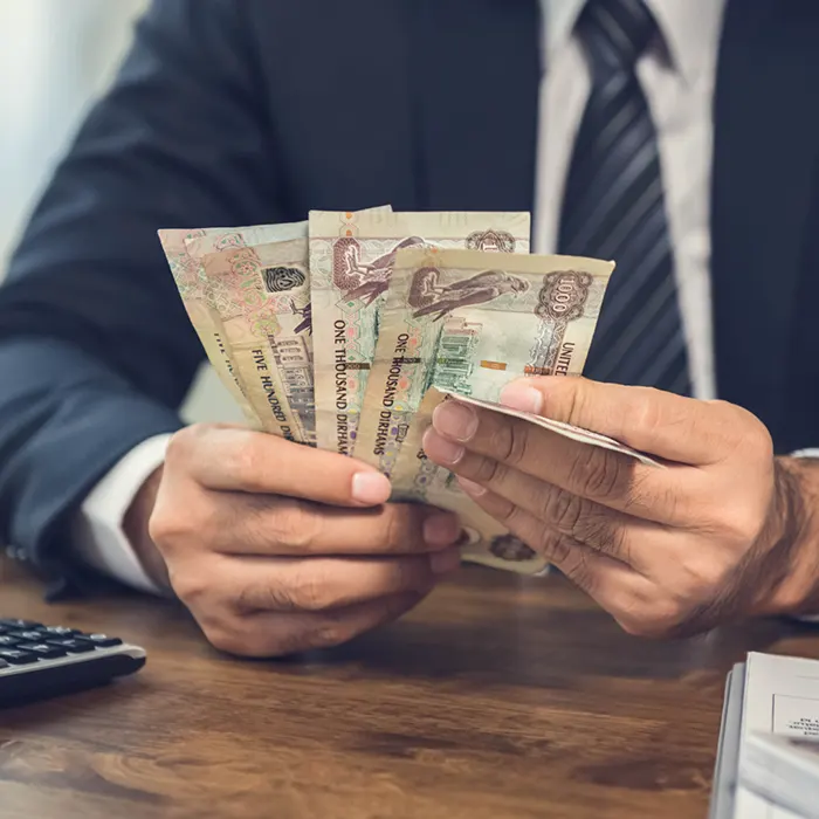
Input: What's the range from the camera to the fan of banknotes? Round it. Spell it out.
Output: Fifty-one centimetres
